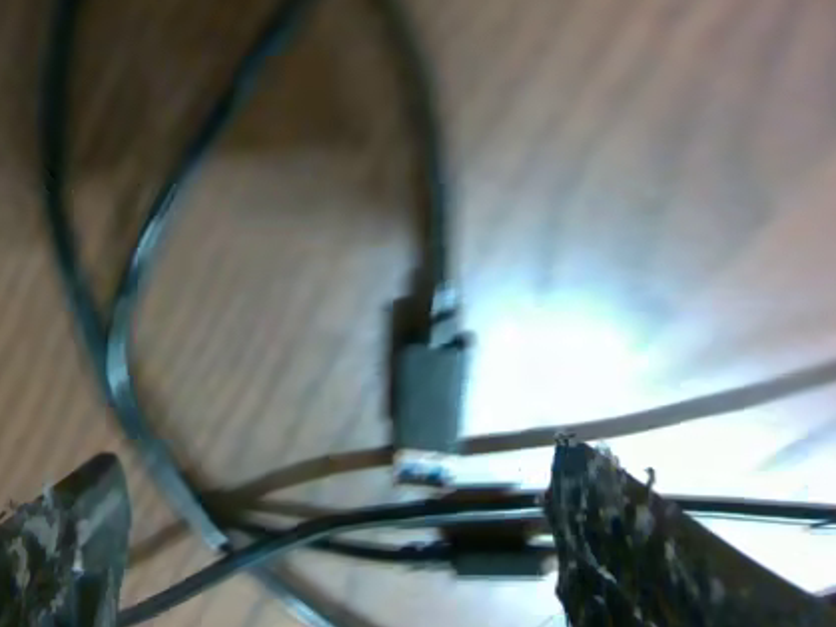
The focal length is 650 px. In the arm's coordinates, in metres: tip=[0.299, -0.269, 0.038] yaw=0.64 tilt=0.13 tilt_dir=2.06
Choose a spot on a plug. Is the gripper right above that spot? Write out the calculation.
Plug: pixel (429, 388)
Going straight down, the gripper lands at: (319, 377)
Error right in the image ≈ 0.023 m
Error up in the image ≈ -0.001 m
Image right, in the arm's axes = (cos(yaw), sin(yaw)) = (cos(0.64), sin(0.64)) = (0.802, 0.597)
Image up, in the arm's axes = (-sin(yaw), cos(yaw)) = (-0.597, 0.802)
Move = error right × image right + error up × image up = 0.023 × (0.802, 0.597) + (-0.001) × (-0.597, 0.802) = (0.019, 0.013) m
Goal = tip + move = (0.299, -0.269) + (0.019, 0.013) = (0.318, -0.256) m
Distance to move = √(0.019² + 0.013²) = 0.023 m
Lined up (within 0.02 m)? 0.023 ≥ 0.02, so no
